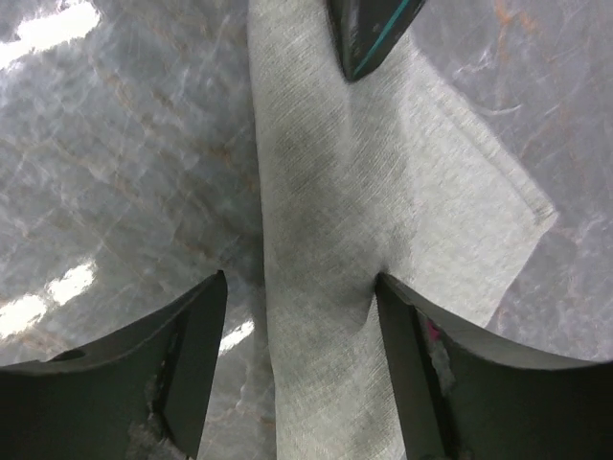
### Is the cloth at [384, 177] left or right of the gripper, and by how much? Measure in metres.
I'd say 0.032m right.

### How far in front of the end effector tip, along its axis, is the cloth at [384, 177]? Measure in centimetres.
Around 2.7cm to go.

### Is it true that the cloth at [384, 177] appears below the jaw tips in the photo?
No.

